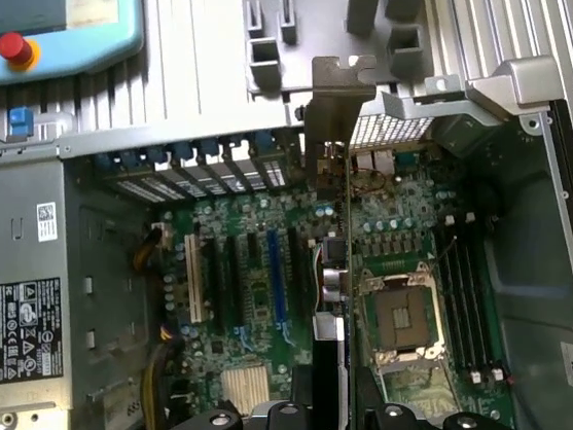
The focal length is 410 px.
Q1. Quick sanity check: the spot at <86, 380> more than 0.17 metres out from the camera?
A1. Yes

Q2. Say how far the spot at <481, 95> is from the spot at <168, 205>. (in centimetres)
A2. Approximately 30.7 centimetres

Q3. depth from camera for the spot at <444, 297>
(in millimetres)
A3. Approximately 388 millimetres

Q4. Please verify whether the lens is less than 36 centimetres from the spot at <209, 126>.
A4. Yes

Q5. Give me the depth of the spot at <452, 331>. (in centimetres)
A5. Approximately 38.0 centimetres

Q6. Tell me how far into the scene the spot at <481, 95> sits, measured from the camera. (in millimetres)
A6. Approximately 270 millimetres

